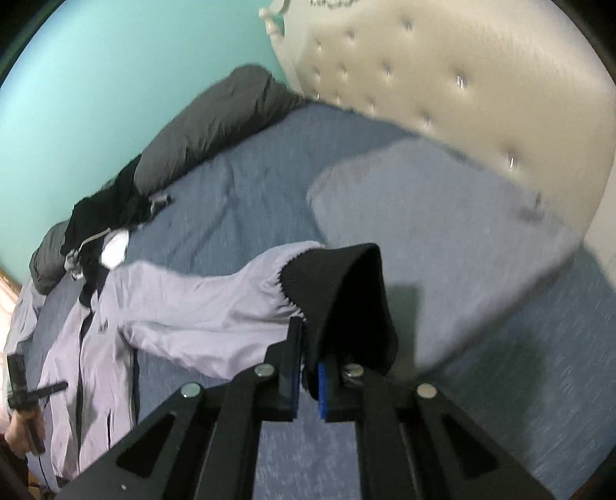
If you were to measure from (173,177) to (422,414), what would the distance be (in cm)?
101.6

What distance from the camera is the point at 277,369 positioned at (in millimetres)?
83

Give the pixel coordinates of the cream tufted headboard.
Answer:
[462,77]

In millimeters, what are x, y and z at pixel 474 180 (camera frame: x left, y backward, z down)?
(-172, -195, -86)

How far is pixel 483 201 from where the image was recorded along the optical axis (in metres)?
0.175

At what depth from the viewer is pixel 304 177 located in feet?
1.500

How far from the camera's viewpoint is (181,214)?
23.51 inches

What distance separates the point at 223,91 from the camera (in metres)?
0.685

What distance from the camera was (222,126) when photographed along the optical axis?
0.721 meters

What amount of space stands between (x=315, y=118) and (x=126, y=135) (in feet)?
3.114

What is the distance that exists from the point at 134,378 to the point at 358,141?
2.090 ft

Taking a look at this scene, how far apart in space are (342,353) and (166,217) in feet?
2.365

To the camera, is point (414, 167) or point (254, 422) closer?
point (254, 422)

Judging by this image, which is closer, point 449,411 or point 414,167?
point 449,411

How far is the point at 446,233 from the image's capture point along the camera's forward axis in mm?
179

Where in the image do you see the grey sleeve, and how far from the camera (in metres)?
(200, 307), 0.313 metres

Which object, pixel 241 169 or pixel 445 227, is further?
pixel 241 169

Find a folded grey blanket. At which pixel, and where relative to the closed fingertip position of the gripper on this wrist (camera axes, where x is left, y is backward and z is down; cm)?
(442, 223), offset (-11.7, -5.8, -7.2)

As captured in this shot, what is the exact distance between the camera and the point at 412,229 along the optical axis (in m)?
0.203

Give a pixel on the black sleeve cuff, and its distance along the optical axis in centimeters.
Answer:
[346, 300], 14.4 centimeters

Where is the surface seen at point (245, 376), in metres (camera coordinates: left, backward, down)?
(0.022, -0.074, 0.039)
